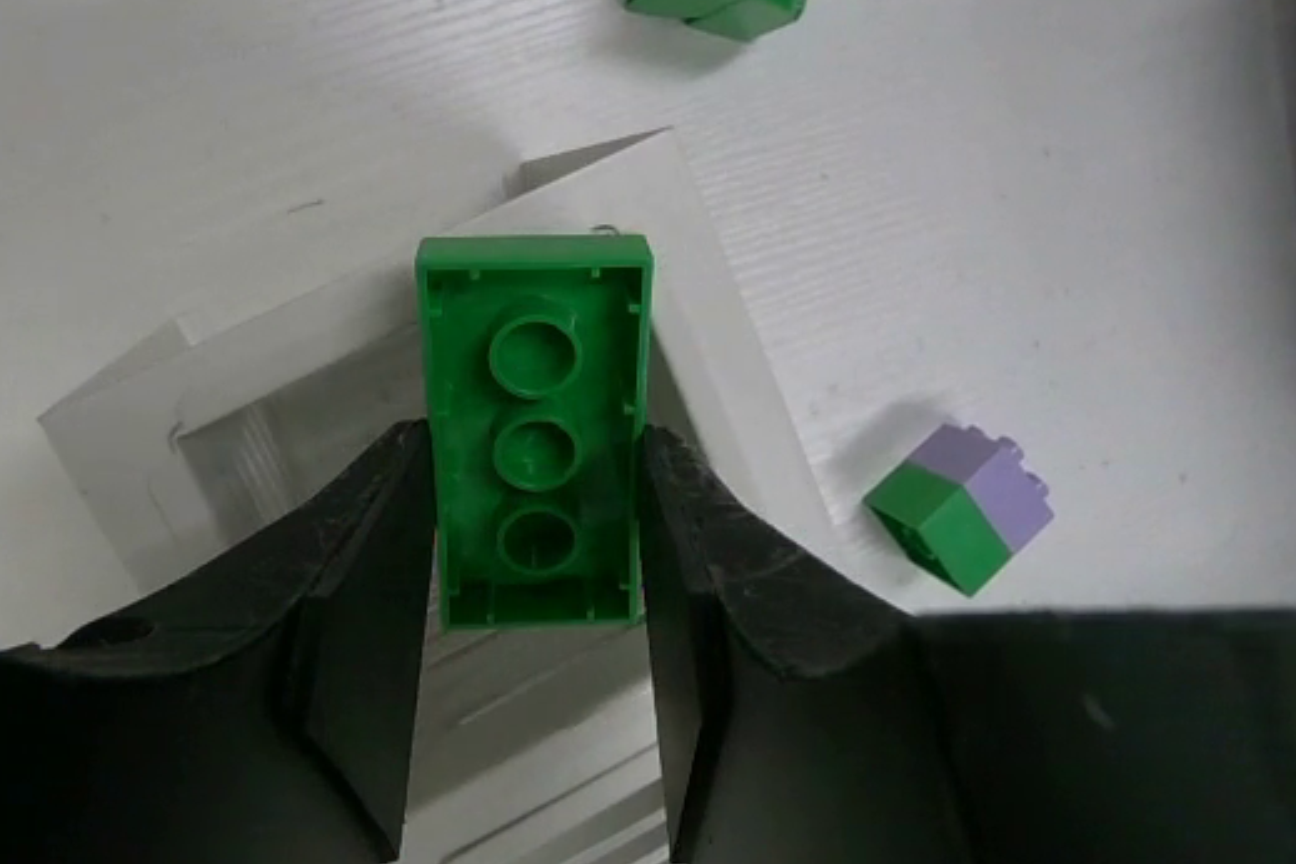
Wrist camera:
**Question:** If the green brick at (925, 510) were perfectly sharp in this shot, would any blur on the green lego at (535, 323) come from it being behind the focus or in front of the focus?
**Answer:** In front of the focus

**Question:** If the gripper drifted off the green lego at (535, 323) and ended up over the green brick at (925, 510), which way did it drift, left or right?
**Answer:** Right

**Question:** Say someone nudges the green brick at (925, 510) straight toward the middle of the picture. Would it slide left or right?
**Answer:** Left

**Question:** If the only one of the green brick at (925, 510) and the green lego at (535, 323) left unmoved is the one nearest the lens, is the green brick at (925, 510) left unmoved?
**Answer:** No

